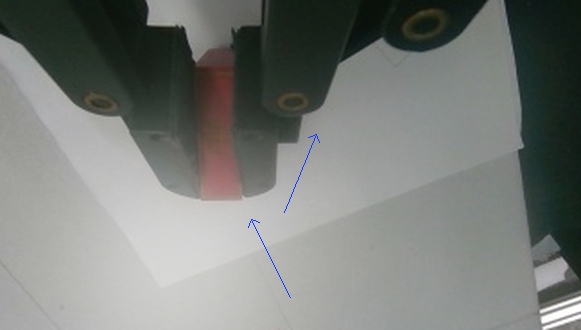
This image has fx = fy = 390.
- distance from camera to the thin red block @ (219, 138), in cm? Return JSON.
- {"result_cm": 9.6}
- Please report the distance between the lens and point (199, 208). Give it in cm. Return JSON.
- {"result_cm": 14.2}
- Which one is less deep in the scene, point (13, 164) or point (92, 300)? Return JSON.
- {"result": "point (13, 164)"}
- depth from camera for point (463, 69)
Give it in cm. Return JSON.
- {"result_cm": 13.5}
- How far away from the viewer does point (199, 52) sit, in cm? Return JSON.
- {"result_cm": 12.2}
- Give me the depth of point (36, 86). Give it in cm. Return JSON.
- {"result_cm": 11.9}
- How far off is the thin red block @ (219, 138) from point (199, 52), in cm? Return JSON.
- {"result_cm": 4.0}
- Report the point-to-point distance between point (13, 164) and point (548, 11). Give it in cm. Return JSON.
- {"result_cm": 18.5}
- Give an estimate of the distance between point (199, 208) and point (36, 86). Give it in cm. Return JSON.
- {"result_cm": 6.7}
